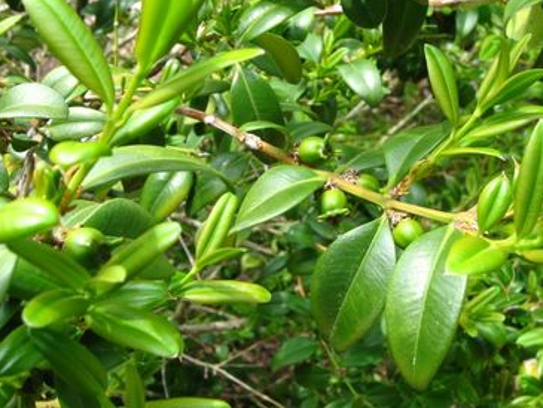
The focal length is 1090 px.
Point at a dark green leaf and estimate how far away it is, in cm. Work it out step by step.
Pixel: (353, 282)
Edges: (331, 343), (383, 216)
Apparent size = √((383 − 331)² + (343 − 216)²) = 137 px
True size ≈ 3.3 cm
Distance from the camera = focal length × true size ÷ apparent size = 1090 × 3.3 ÷ 137 = 26.3 cm
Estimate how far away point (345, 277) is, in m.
0.264
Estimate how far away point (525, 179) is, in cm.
22.3
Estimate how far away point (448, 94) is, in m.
0.276
